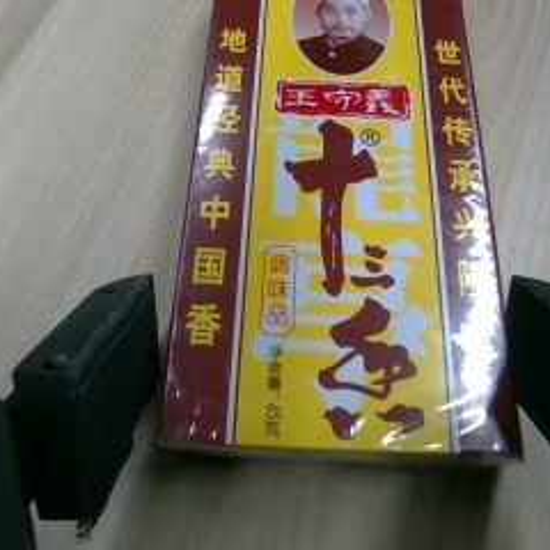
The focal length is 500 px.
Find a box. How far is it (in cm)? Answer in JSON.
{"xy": [338, 340], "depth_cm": 8.9}
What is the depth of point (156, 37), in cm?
14.2
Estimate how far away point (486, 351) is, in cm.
7.9
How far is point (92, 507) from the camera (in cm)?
6.8
